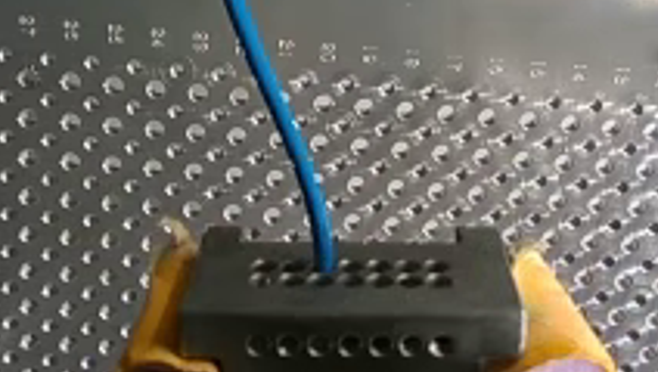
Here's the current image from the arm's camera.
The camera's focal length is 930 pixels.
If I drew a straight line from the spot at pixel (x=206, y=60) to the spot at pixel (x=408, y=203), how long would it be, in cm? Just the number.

12.2

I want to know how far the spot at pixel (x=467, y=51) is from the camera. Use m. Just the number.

0.439

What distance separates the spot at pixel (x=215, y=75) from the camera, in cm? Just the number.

44.3

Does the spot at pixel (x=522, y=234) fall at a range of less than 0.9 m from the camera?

Yes.

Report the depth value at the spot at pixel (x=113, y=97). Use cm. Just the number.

44.6

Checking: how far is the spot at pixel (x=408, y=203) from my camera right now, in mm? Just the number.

466

